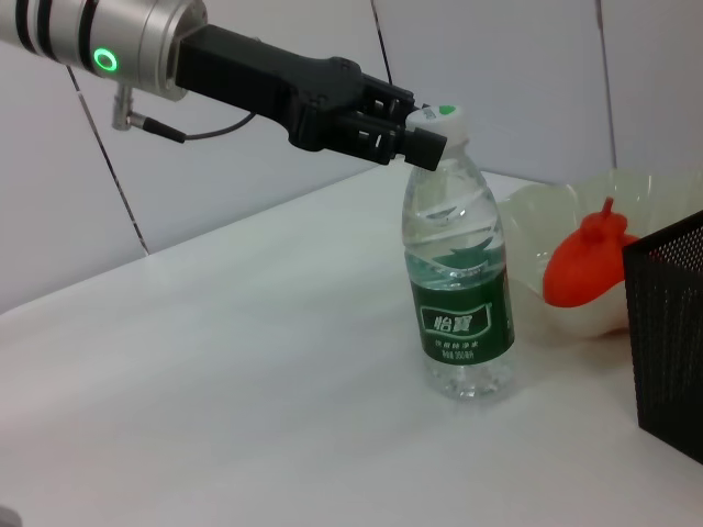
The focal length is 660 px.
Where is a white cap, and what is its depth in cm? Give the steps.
Pixel: (445, 121)
Edge pixels: (406, 126), (467, 126)
Span in the image = 467 - 406 = 61 px
Real span ≈ 3.4 cm
Distance from the camera = focal length · real span / span in the image = 660 · 3.4 / 61 = 36.8 cm
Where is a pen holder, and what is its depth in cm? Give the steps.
Pixel: (660, 373)
Edge pixels: (663, 230), (663, 439)
Span in the image = 439 - 230 = 209 px
Real span ≈ 11.1 cm
Distance from the camera = focal length · real span / span in the image = 660 · 11.1 / 209 = 35.1 cm
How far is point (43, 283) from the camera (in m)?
0.840
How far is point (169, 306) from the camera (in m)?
0.698
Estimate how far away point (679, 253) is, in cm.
34.5
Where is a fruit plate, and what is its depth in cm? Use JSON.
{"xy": [540, 214], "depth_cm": 57.6}
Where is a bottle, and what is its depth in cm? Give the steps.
Pixel: (453, 230)
Edge pixels: (436, 107), (474, 396)
Span in the image = √((474 - 436)² + (396 - 107)²) = 291 px
Real span ≈ 18.1 cm
Distance from the camera = focal length · real span / span in the image = 660 · 18.1 / 291 = 41.1 cm
